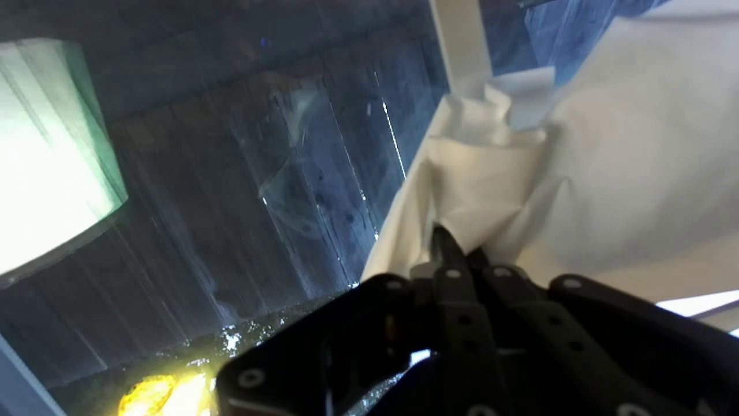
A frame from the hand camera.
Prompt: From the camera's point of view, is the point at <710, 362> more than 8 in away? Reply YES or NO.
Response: NO.

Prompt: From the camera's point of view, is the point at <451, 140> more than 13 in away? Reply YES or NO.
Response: NO.

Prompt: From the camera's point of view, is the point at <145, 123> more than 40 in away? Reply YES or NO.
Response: YES.

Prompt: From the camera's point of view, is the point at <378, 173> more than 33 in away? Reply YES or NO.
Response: YES.

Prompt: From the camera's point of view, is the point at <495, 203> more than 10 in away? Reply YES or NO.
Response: NO.

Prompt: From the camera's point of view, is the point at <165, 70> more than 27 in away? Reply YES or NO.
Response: YES.

